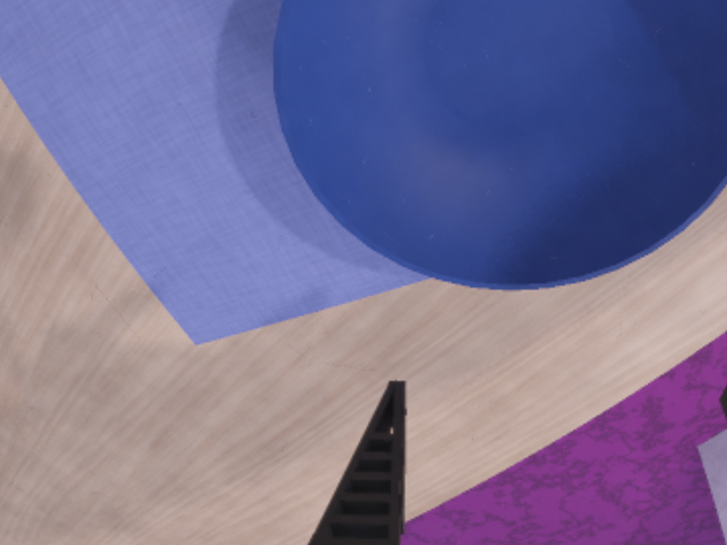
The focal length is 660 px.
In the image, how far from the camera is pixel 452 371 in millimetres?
357

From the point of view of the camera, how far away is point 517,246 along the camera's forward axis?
260 millimetres

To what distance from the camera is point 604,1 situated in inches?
8.47

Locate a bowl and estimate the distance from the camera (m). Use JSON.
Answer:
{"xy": [523, 57], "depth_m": 0.234}

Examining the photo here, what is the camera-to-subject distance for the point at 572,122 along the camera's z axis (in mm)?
249

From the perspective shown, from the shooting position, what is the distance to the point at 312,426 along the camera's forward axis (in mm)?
399

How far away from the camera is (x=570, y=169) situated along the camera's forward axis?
0.26m

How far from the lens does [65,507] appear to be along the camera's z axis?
1.708 ft
